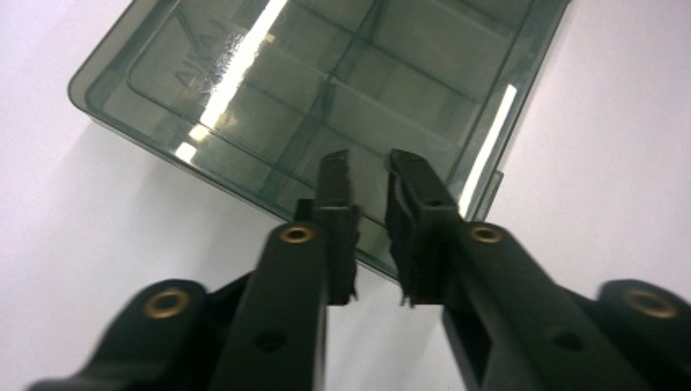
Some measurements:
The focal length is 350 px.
Depth estimate for the point at 255,67, please. (in centimeters) -> It's 12.1 cm away.
Can you tell how far the point at 79,80 is from the camera? (in centimeters) -> That's 10.9 cm.
Kindly provide the distance between the point at 592,93 and the point at 163,65. (in centimeters) -> I'd say 20.3 cm.
Say how far the point at 255,67 is from the point at 546,101. (in centimeters) -> Roughly 14.8 cm.
Find the real distance, not the image one, between the point at 523,219 and the point at 615,184. (in centimeters) -> Best guess: 5.4 cm.
Give me the range from the camera to the point at 546,101. (in centimeters) -> Estimated at 18.1 cm.
The point at 615,184 is how far from the camera? (in centimeters) -> Roughly 17.5 cm.
Tell me how far into the scene the point at 523,219 sits, measured from the camera. (in centimeters) -> 16.7 cm, roughly.
